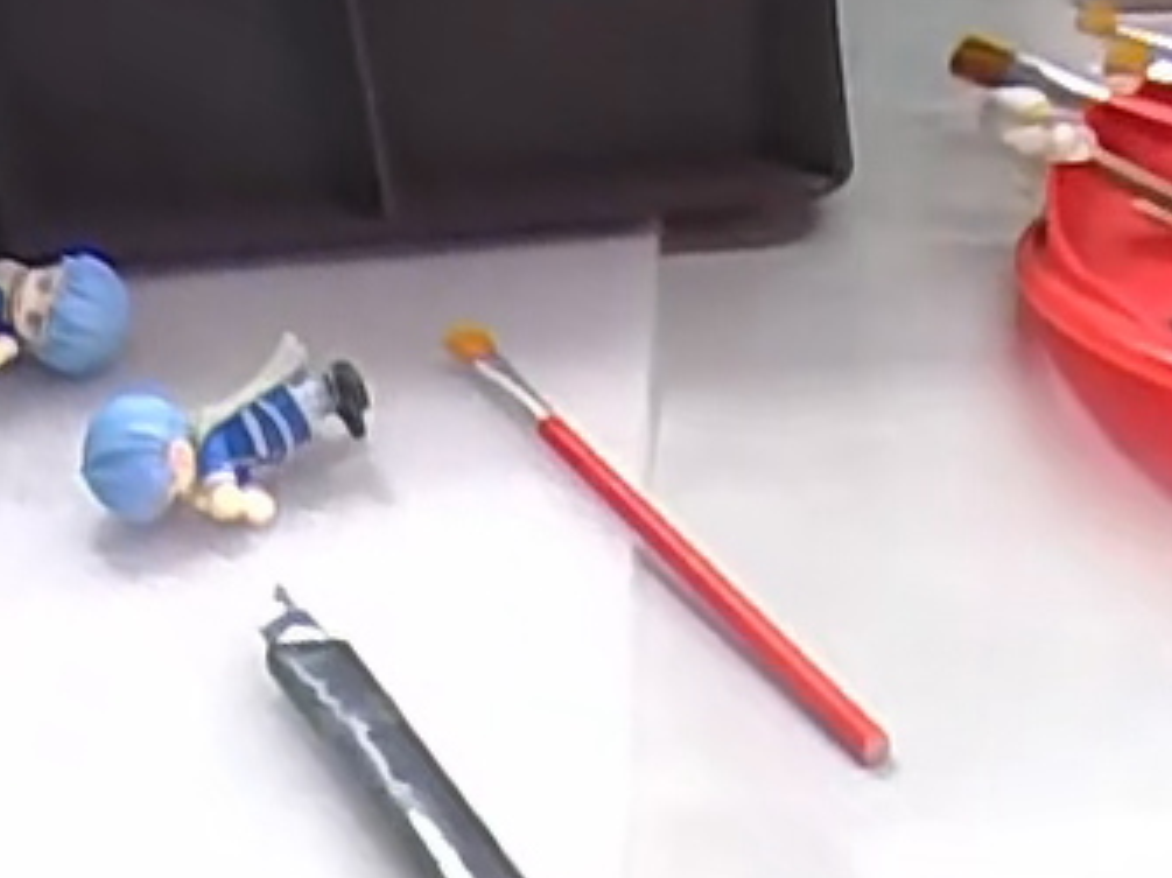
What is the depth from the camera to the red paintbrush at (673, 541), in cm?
42.9
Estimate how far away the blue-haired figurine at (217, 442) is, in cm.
45.3
